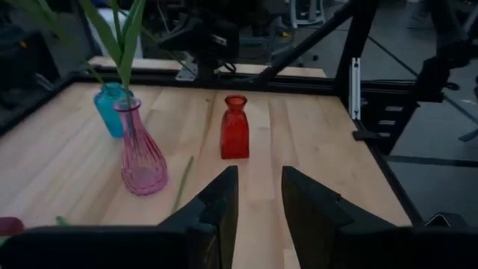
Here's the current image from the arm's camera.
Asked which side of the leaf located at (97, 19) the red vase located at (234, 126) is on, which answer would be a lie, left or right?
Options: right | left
left
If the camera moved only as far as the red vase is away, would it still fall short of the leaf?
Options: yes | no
no
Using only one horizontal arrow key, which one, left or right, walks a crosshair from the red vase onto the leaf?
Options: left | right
left
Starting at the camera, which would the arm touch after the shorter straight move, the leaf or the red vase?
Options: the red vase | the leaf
the leaf
